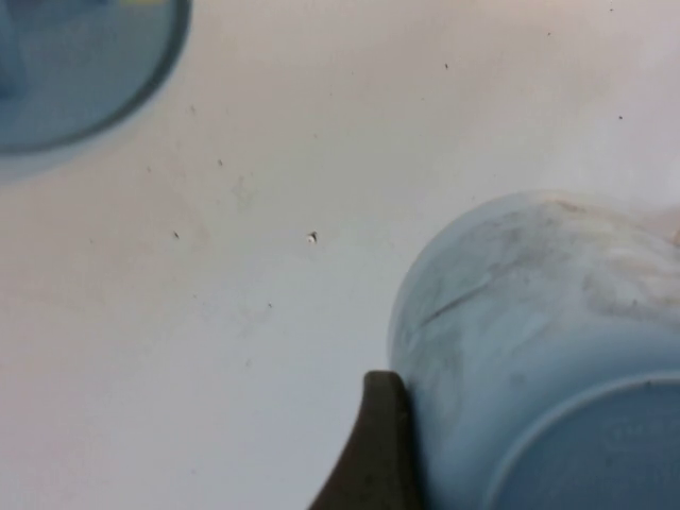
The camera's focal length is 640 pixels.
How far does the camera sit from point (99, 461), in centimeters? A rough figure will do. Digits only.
30
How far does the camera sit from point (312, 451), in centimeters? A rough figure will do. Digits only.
34
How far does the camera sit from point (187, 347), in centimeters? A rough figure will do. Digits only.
32
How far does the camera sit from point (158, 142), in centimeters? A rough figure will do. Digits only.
33
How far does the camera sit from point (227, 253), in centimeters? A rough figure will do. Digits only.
34
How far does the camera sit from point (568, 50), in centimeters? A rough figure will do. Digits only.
44
